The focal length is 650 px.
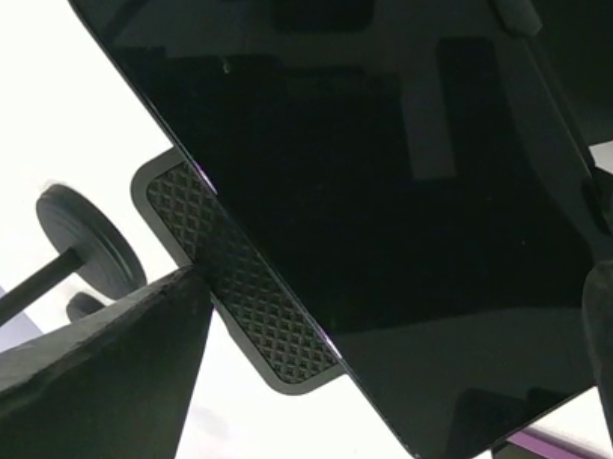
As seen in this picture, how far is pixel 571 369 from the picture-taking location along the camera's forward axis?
0.484 ft

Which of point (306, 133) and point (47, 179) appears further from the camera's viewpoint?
point (47, 179)

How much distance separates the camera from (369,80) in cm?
12.6

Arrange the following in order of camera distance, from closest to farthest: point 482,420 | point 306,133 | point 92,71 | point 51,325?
point 306,133
point 482,420
point 92,71
point 51,325

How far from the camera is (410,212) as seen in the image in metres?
0.136

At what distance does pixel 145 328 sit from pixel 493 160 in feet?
0.242

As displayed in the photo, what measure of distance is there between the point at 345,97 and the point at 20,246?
68.3cm

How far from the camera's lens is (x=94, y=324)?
0.362 feet

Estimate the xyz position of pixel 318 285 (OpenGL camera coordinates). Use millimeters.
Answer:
(3, -12, -143)

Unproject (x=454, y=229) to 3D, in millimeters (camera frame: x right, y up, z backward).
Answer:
(32, 0, -136)

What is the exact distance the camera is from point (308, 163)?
13.3cm

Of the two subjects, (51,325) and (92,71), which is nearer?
(92,71)

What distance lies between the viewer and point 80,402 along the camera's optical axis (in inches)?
3.70

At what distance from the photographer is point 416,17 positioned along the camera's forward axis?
4.75 inches

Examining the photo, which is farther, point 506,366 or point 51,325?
point 51,325

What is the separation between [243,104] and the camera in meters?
0.129

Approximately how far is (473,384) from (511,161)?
0.054m

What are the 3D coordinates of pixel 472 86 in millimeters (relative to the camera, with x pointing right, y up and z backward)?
(33, 29, -125)

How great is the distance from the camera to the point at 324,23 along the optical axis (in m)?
0.122

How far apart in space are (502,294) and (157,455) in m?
0.076

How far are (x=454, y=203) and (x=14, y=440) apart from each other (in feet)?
0.291

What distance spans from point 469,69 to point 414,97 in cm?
1.2

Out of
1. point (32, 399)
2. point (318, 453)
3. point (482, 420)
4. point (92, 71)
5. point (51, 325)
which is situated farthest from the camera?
point (51, 325)
